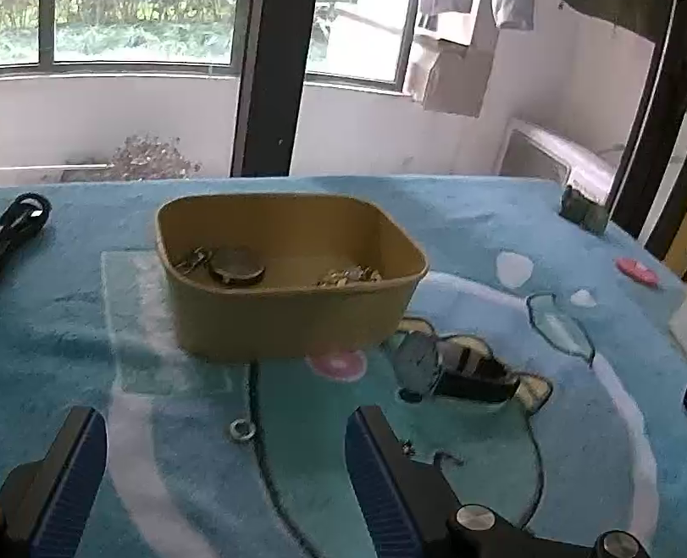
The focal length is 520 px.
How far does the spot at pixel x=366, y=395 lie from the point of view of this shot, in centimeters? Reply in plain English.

The camera sees the spot at pixel x=366, y=395 at a depth of 28.9 centimeters.

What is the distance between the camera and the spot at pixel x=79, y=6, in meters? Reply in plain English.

From the lens, the spot at pixel x=79, y=6 is about 1.472 meters away.

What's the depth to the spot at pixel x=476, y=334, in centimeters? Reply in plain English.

Relative to the camera, the spot at pixel x=476, y=334 sits at a depth of 35.7 centimeters.

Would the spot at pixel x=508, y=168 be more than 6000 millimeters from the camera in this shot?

no

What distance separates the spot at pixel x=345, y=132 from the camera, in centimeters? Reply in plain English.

From where the picture was taken, the spot at pixel x=345, y=132 is about 207.7 centimeters away.

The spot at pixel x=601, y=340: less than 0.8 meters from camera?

yes

